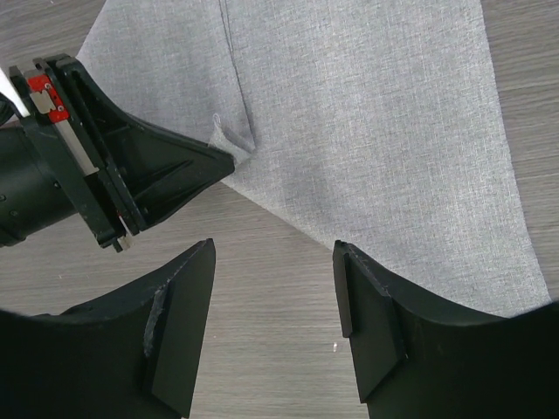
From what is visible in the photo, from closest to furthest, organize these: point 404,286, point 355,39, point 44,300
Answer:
point 404,286
point 355,39
point 44,300

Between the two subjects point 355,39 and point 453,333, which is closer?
point 453,333

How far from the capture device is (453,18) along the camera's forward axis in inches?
9.43

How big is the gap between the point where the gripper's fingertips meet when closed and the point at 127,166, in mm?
112

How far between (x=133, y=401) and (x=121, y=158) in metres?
0.15

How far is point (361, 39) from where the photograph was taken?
256mm

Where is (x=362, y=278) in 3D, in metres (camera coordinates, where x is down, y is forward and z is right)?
(0.022, 0.108, 0.026)

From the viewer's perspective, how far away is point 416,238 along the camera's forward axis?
0.27m

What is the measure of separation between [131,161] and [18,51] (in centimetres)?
24.5

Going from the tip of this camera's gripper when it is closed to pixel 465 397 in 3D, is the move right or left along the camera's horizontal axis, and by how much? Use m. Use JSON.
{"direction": "right", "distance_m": 0.033}

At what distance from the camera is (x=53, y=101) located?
0.15 m

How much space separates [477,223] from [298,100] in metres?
0.17

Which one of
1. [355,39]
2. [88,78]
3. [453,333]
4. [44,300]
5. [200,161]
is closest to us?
[453,333]

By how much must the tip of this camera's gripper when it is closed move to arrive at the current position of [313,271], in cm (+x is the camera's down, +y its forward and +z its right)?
(3.4, 13.8, 3.0)

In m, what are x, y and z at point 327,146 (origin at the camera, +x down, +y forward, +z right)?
(-0.050, 0.271, 0.037)

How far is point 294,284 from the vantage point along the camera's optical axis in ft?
0.96

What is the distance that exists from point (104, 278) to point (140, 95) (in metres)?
0.18

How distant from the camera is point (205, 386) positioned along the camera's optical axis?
0.32 metres

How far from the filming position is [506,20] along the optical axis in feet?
0.77

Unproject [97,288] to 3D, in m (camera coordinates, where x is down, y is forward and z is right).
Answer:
(0.080, 0.341, -0.184)

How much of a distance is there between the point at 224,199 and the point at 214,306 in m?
0.10

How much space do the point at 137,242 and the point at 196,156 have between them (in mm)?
141

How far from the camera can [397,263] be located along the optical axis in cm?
27.0

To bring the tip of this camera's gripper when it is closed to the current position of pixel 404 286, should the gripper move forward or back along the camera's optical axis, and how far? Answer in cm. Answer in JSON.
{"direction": "back", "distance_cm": 5.6}

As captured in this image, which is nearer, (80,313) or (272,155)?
(80,313)

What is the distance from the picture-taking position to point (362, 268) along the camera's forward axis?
110 mm

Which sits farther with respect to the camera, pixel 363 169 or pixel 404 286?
pixel 363 169
